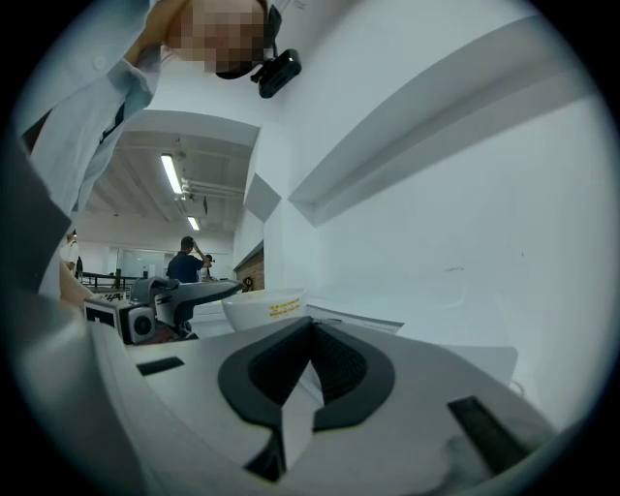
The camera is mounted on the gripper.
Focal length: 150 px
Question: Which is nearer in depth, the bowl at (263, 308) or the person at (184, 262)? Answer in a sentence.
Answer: From the camera's viewpoint, the closer of the bowl at (263, 308) and the person at (184, 262) is the bowl.

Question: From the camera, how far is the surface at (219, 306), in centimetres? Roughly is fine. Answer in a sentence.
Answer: Seen from the camera, the surface at (219, 306) lies at a depth of 30 centimetres.

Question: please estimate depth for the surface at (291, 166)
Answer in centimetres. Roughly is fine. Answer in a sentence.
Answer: The distance between the lens and the surface at (291, 166) is 72 centimetres.

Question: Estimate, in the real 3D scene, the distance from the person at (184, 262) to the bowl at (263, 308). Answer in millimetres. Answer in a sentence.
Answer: The distance separating the person at (184, 262) and the bowl at (263, 308) is roughly 1887 millimetres.

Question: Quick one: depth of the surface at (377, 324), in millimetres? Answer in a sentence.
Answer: The surface at (377, 324) has a depth from the camera of 145 millimetres.

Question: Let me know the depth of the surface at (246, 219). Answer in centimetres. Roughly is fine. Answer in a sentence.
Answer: Seen from the camera, the surface at (246, 219) lies at a depth of 221 centimetres.

